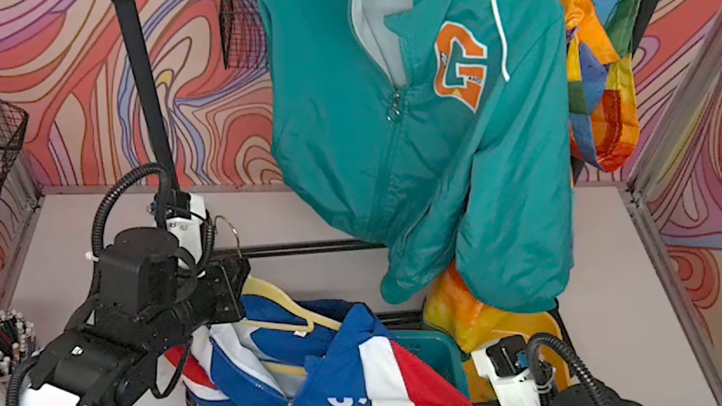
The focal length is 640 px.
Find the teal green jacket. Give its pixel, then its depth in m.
(428, 118), 0.740 m
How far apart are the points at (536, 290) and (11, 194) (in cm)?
96.4
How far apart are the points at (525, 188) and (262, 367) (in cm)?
37.4
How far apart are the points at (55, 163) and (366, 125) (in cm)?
70.4
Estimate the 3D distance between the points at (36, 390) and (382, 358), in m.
0.35
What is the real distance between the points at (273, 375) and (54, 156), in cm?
68.6
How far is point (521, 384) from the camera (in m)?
0.59
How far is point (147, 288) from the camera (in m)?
0.56
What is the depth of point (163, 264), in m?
0.56
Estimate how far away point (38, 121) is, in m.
1.14
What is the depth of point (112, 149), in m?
1.19
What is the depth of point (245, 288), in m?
0.74
